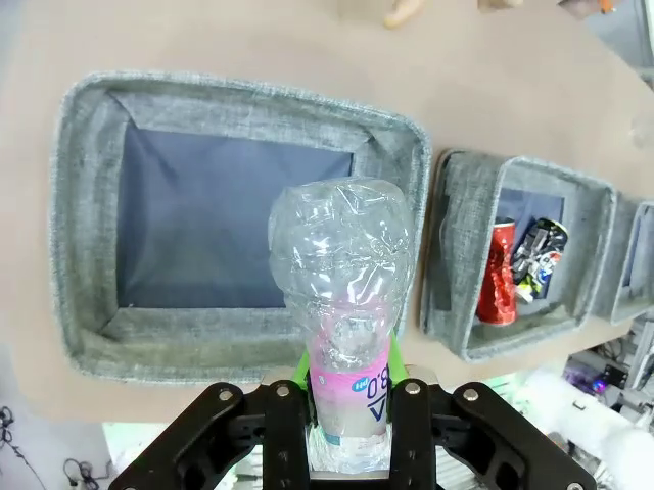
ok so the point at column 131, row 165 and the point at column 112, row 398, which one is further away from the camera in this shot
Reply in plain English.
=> Of the pair the point at column 131, row 165 and the point at column 112, row 398, the one farther out is the point at column 112, row 398.
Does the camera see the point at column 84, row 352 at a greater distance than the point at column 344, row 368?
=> Yes
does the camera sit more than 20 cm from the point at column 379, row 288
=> No
